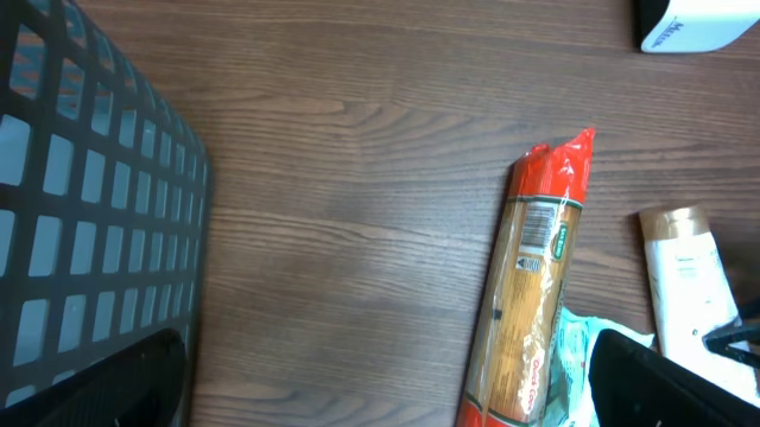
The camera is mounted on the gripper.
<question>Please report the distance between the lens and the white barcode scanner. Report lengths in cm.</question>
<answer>approx. 35.3 centimetres</answer>
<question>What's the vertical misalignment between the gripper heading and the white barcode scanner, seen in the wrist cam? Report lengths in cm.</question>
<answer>up 7.4 centimetres</answer>
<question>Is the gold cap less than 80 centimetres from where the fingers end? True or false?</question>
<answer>true</answer>
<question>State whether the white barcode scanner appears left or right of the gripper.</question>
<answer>right</answer>
